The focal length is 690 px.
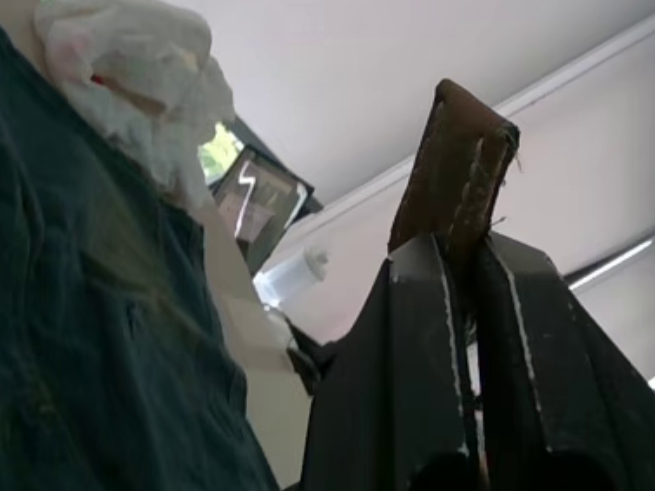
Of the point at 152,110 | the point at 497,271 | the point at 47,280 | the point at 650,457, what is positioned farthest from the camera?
the point at 152,110

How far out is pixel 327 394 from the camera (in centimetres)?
7.0

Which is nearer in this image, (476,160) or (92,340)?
(476,160)

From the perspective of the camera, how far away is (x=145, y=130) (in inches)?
25.48

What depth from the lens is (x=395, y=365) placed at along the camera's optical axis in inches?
2.73

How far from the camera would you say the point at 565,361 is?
2.68 inches

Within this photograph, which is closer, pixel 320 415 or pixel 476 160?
pixel 320 415

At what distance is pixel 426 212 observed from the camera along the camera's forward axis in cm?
10.2

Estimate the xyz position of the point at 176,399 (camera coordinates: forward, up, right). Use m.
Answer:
(0.478, -0.103, -0.100)

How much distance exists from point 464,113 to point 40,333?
32.3 centimetres

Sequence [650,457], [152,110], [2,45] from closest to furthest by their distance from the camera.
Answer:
[650,457] < [2,45] < [152,110]

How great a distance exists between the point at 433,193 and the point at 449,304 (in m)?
0.028

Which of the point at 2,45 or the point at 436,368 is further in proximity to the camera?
the point at 2,45

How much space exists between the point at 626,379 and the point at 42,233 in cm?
39.2

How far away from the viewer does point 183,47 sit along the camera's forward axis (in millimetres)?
665

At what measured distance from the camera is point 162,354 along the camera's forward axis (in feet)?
1.610

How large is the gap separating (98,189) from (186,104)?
0.191m

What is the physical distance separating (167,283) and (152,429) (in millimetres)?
184

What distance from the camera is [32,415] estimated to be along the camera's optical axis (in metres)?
0.327

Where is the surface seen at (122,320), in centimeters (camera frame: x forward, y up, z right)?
(45.0, -4.7, -12.8)

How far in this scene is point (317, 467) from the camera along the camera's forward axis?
0.213 ft

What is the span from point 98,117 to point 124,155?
0.042 metres

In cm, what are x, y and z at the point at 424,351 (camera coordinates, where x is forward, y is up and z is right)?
(7.0, -1.1, 1.0)
